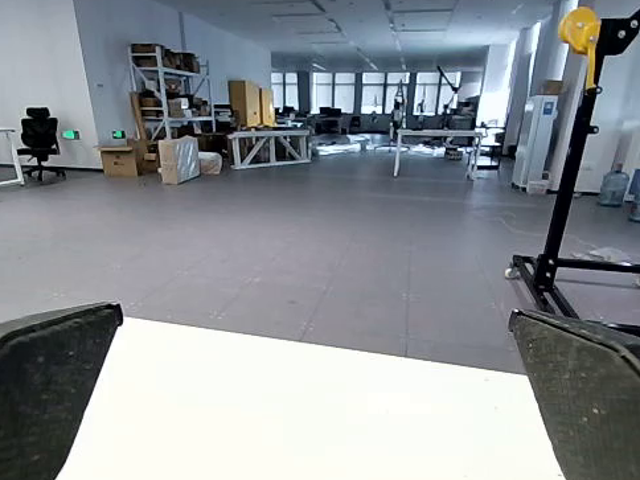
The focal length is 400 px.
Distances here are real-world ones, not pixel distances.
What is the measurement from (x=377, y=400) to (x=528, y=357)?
1.056 feet

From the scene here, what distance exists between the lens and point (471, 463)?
0.309 m

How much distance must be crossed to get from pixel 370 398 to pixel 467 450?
0.098m

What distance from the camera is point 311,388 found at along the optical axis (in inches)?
15.66

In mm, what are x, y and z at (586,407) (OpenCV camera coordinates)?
(47, 30, 68)

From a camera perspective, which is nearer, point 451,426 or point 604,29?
point 451,426

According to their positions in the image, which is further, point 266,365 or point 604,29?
point 604,29

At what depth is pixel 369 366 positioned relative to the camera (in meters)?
0.431

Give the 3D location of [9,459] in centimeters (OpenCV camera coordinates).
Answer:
(-5.0, 3.5, 6.1)

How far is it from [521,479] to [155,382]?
0.347 m

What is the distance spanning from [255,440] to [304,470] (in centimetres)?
5.3

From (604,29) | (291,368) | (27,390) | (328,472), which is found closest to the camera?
(27,390)

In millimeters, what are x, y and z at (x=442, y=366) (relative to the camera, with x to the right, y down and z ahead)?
(136, 141, 431)

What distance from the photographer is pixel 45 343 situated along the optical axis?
0.071 m

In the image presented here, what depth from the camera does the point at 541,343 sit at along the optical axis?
0.269ft

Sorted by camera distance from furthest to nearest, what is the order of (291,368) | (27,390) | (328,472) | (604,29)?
1. (604,29)
2. (291,368)
3. (328,472)
4. (27,390)

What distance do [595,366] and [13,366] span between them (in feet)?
0.319

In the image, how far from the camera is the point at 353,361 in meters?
0.439

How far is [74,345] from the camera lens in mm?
78

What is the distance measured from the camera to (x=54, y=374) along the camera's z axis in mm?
73

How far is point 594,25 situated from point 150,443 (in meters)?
2.156

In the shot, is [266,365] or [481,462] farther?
[266,365]

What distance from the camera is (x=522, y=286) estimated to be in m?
2.457
